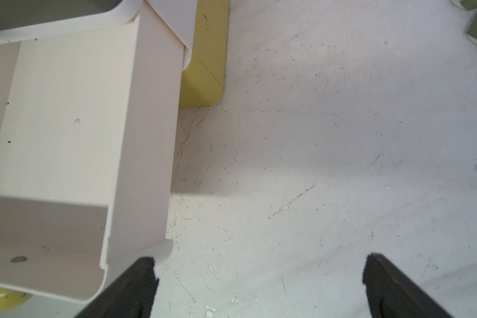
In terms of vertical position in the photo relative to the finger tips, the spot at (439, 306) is further down.
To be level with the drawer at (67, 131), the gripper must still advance 12 cm.
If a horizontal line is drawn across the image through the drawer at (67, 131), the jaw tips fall below it.
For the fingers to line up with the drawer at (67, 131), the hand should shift 17 cm left.
